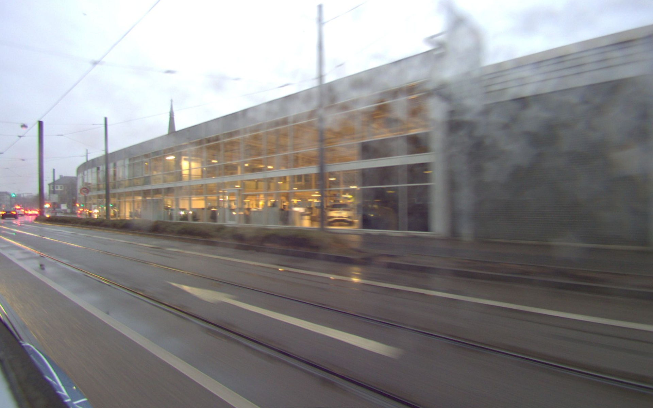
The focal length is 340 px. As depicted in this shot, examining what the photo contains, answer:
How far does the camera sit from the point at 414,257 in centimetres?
886

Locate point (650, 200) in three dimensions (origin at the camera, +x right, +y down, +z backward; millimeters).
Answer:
(8730, -65, -9012)

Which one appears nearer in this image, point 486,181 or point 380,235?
point 486,181

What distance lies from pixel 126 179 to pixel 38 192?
20.0 m

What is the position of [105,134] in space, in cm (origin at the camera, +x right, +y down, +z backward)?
(-2280, -702, -3583)

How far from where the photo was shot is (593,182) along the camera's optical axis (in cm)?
977

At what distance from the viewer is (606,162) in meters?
9.56

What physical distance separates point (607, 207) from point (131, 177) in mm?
35220

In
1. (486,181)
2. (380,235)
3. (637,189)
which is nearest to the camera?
(637,189)

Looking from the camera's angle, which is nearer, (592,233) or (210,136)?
(592,233)

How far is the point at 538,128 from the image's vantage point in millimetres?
10632

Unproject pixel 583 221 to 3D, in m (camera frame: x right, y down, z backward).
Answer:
(7.65, 0.52, -9.92)

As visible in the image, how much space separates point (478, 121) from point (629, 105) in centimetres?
374

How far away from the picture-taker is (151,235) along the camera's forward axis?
1769 cm

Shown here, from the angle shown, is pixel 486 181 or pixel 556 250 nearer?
pixel 556 250

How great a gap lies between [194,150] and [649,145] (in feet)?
78.2

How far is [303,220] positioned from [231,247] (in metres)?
9.61

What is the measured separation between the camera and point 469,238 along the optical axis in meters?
11.5

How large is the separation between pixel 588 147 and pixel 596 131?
0.46 meters

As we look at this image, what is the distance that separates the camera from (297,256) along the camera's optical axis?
33.5 ft

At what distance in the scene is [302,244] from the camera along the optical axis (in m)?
10.7

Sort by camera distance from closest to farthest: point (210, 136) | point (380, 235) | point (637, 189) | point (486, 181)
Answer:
point (637, 189) → point (486, 181) → point (380, 235) → point (210, 136)

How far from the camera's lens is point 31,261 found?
31.7 feet
